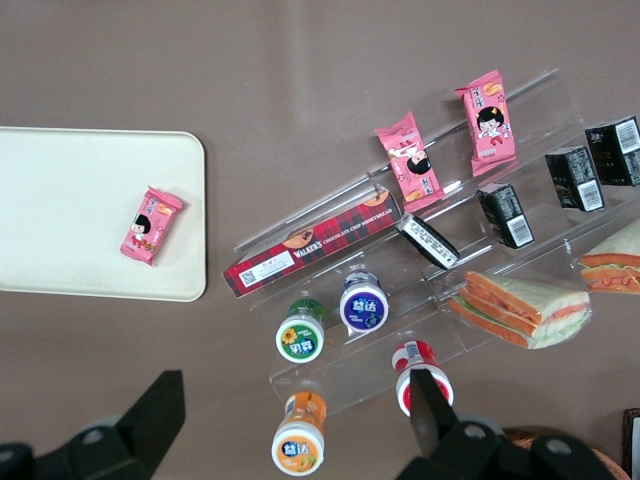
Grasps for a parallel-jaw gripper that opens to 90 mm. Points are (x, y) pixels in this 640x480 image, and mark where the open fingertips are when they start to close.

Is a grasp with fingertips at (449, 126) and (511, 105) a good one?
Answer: Yes

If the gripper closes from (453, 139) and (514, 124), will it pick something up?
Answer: Yes

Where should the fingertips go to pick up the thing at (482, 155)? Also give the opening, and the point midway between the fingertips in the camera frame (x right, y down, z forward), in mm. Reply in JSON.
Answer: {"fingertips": [[450, 130], [513, 112]], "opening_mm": 86, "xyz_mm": [213, -162, 520]}

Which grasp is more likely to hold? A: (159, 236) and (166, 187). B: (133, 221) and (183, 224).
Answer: B

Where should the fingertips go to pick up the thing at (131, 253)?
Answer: [[134, 210], [182, 233]]

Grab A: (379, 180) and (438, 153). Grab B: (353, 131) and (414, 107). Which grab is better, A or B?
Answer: A

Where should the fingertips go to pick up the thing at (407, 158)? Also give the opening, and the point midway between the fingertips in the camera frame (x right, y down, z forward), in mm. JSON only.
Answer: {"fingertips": [[384, 174], [430, 153]], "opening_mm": 69, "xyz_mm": [116, -106, 536]}

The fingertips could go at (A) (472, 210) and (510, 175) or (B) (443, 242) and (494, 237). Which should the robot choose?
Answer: A

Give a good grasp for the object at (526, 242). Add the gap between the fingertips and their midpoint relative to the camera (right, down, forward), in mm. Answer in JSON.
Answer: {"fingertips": [[471, 197], [534, 231]], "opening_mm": 87, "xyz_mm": [216, -31, 462]}

